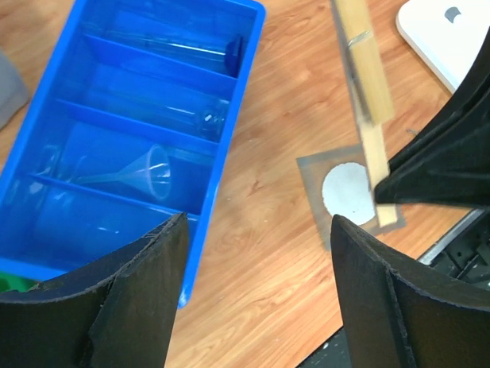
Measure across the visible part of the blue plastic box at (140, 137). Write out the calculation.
Actual span ≈ 19.4 cm
Opposite edges: (30, 108), (224, 160)
Span in pixels = √((224 - 30)² + (160 - 108)²) = 201 px
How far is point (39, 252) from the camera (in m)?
0.376
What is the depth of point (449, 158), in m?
0.201
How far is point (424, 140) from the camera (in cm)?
21.0
